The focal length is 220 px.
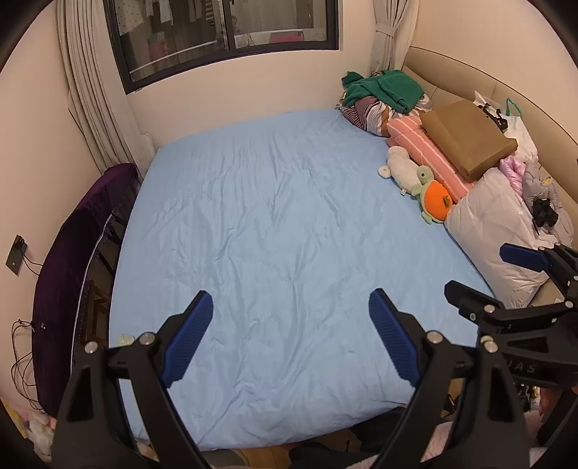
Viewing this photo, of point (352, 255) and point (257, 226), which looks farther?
point (257, 226)

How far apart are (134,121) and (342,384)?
174.7cm

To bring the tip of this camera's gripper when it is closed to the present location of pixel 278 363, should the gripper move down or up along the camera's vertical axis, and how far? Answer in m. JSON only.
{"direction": "down", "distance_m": 0.306}

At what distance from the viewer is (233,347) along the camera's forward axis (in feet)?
1.787

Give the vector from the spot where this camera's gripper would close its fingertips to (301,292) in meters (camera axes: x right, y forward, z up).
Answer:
(0.031, 0.511, -0.133)

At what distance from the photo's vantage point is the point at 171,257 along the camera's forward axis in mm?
742

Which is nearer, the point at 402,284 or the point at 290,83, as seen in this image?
the point at 402,284

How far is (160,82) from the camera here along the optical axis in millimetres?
1024

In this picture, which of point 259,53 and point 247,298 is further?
point 259,53

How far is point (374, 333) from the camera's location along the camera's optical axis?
546 mm

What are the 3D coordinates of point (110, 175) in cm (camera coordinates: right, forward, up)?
(-115.2, 102.2, 38.2)

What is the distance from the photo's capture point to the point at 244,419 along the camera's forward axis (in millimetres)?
416

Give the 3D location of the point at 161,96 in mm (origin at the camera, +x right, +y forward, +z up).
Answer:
(-885, 1098, 950)

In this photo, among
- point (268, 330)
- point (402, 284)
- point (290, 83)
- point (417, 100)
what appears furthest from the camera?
point (290, 83)

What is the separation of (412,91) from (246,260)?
138.4cm

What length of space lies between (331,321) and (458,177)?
2.454 feet

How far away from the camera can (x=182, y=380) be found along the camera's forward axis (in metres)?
0.479

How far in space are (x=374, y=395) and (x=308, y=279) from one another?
402 mm

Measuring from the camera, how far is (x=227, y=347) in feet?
1.791

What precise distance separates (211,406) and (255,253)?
1.679ft

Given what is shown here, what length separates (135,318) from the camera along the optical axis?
59.0 centimetres

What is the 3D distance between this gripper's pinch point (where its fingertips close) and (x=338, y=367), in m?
0.501

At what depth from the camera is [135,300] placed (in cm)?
63.3

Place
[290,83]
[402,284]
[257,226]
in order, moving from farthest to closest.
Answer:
[290,83] → [257,226] → [402,284]

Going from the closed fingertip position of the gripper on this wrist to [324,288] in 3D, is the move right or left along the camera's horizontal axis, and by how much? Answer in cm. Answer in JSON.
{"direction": "right", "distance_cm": 10.0}

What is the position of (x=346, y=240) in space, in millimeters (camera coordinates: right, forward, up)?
(191, 743, -18)

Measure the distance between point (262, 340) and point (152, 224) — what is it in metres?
0.700
